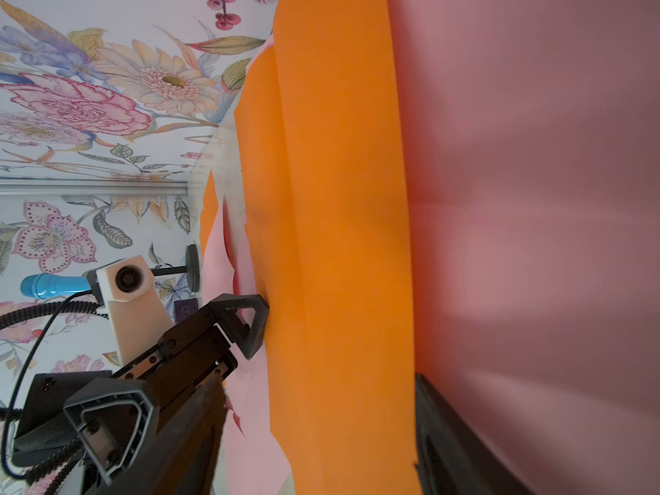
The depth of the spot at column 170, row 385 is 9 in.
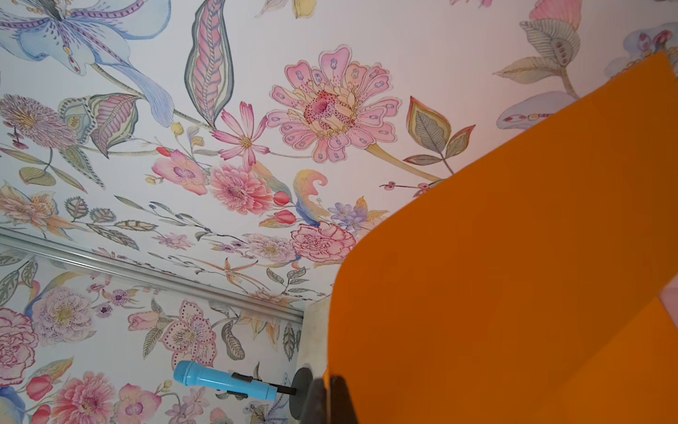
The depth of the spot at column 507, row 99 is 13 in.
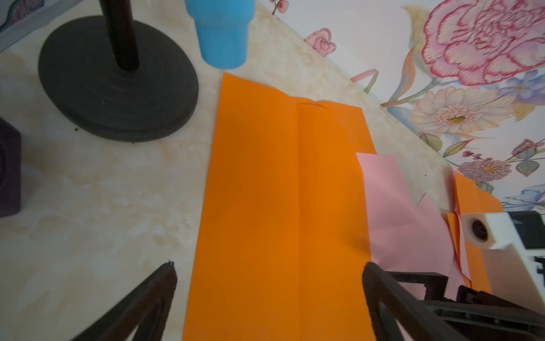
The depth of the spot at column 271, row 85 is 10 in.
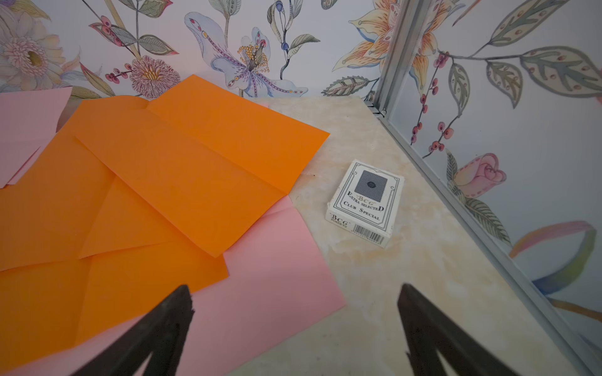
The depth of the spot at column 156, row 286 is 7 in.
